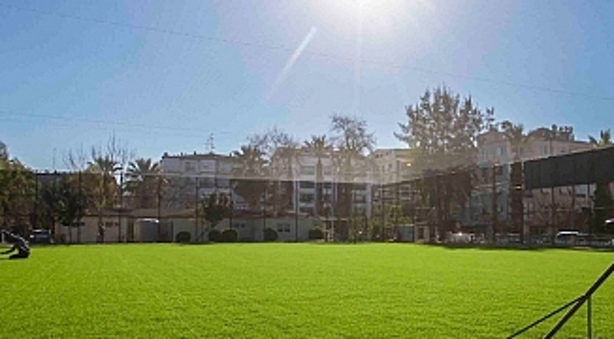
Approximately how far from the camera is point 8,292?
409 inches

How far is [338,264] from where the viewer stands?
17110mm

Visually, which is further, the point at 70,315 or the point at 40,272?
the point at 40,272

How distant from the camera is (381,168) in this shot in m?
58.8

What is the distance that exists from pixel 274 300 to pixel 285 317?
1.72 meters

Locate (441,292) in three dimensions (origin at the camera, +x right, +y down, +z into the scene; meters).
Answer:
(2.05, 1.88, 9.27)

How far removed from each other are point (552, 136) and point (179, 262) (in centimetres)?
6083

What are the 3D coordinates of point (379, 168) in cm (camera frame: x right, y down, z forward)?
(699, -8, 5926)

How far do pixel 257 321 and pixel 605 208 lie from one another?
2855 cm

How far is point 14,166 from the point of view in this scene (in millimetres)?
59303

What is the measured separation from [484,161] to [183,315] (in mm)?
52360

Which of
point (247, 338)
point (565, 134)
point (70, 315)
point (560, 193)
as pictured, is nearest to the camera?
point (247, 338)

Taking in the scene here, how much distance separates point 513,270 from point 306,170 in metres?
53.4

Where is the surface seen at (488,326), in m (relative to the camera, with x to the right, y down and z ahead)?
(1.82, 1.58, 6.04)

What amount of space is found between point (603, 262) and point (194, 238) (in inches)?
1443

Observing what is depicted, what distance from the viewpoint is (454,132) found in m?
56.1

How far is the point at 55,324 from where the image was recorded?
7.02 m

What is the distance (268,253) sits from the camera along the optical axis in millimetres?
25454

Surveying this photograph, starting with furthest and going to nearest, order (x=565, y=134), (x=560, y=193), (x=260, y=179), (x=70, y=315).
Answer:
1. (x=565, y=134)
2. (x=260, y=179)
3. (x=560, y=193)
4. (x=70, y=315)

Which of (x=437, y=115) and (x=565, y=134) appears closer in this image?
(x=437, y=115)

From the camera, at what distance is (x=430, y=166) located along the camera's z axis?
5347 cm

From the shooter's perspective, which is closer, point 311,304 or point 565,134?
point 311,304

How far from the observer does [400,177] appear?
176 ft
